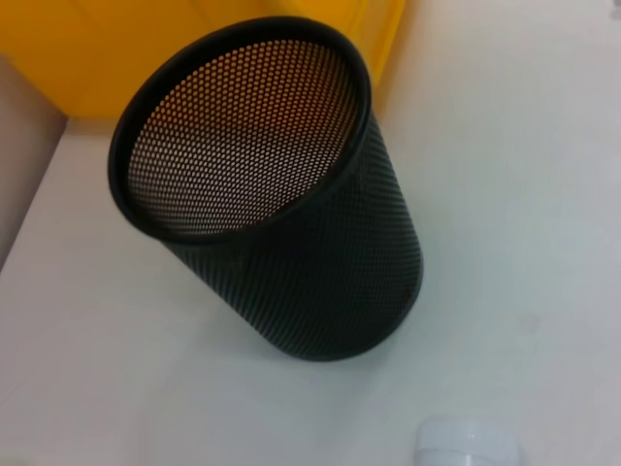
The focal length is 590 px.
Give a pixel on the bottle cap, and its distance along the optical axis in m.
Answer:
[466,446], 0.206 m

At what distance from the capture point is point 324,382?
23.6cm

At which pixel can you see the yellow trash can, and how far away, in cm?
[107, 58], 29.3 cm

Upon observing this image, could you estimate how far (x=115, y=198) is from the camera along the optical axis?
0.172m

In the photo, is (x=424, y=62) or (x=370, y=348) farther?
(x=424, y=62)

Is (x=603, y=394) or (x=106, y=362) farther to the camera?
(x=106, y=362)

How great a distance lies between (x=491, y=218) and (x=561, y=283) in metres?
0.039

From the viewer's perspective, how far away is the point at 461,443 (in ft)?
0.681

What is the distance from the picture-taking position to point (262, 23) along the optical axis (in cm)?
19.2

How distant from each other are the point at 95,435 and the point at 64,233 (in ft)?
0.396

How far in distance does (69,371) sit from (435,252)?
0.178m

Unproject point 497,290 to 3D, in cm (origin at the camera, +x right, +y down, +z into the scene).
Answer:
(7.5, 2.1, 23.0)

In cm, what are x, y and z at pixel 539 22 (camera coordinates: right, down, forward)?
(11.5, -10.4, 29.0)

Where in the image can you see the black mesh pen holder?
(282, 215)

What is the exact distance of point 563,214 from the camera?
237mm

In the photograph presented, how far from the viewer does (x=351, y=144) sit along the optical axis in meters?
0.157

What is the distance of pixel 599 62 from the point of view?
0.877ft

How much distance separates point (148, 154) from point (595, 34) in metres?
0.212

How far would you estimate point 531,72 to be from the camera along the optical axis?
0.910 ft

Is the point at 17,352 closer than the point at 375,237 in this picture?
No
